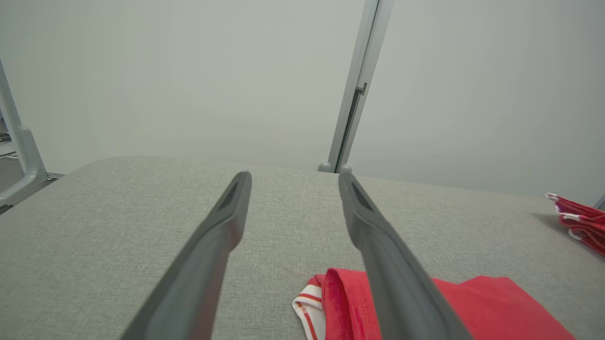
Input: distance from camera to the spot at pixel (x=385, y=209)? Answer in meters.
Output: 0.352 meters
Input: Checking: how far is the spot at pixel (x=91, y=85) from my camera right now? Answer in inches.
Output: 26.2 inches
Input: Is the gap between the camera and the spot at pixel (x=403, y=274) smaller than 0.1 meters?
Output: yes
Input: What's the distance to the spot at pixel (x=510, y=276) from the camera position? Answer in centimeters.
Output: 26.3 centimeters
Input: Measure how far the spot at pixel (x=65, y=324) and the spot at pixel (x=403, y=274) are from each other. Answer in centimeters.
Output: 24.8 centimeters
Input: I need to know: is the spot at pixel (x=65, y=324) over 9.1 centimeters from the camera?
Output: yes
